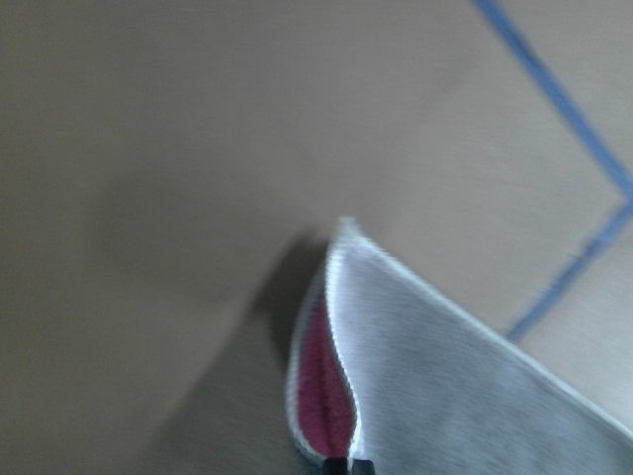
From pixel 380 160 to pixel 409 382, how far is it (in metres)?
0.106

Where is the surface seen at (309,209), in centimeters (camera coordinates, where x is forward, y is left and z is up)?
(20.6, 0.4, 1.4)

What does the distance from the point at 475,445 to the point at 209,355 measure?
13.9 cm

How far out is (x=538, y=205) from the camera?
23.0 cm

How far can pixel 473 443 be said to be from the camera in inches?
8.98

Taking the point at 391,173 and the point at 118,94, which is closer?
the point at 118,94

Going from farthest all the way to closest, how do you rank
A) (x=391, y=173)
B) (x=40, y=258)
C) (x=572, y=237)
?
1. (x=572, y=237)
2. (x=391, y=173)
3. (x=40, y=258)

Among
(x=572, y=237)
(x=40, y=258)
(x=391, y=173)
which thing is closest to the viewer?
(x=40, y=258)

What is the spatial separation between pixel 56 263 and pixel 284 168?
0.101 m

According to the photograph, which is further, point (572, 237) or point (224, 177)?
point (572, 237)

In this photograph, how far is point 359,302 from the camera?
0.212 metres

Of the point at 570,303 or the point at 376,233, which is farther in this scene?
the point at 570,303

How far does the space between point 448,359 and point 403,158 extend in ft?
0.325

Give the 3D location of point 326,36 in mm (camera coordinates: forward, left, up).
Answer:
(204, -4, 90)

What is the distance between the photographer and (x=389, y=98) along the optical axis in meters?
0.211

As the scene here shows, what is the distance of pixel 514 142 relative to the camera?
8.88 inches

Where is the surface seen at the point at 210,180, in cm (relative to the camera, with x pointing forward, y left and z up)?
(19.7, 4.6, 2.5)

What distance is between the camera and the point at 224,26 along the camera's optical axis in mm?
195

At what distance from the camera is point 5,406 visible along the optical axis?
0.601 ft

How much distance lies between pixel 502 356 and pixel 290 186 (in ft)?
0.445

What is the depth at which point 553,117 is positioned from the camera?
0.229m

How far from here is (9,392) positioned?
0.183 m

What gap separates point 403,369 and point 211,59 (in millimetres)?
164
